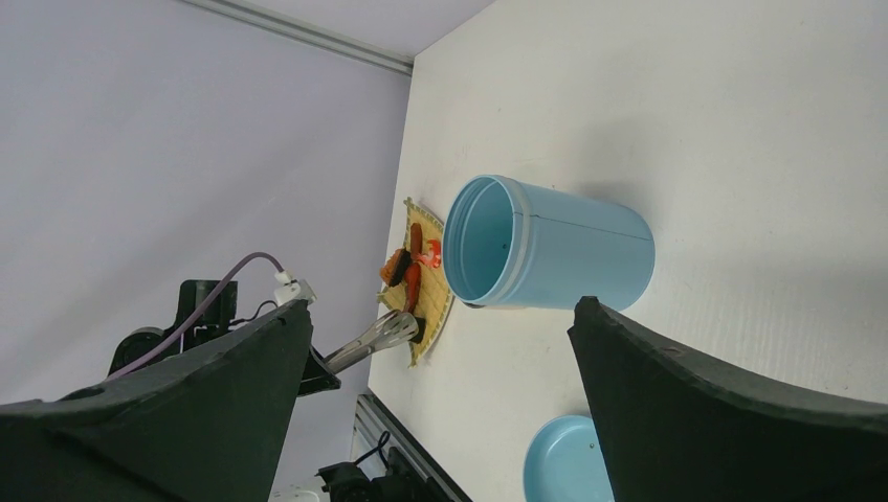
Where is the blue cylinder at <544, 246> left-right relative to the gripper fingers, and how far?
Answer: 7.4 cm to the right.
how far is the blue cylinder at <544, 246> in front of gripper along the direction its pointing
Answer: About 13.5 cm.
